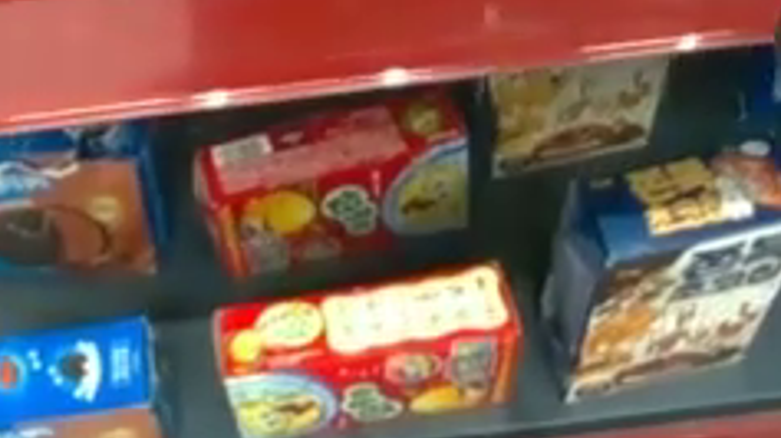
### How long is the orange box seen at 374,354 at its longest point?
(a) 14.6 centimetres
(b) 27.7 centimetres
a

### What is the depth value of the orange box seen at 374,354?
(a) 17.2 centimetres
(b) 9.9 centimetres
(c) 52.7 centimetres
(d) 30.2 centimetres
c

